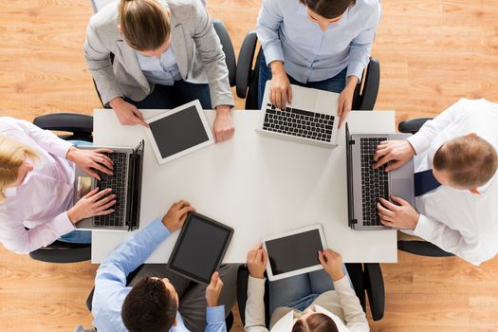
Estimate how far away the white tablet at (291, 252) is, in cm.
161.1
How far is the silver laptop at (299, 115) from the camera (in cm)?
162.7
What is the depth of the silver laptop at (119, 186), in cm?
157.0
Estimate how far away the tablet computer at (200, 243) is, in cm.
160.6
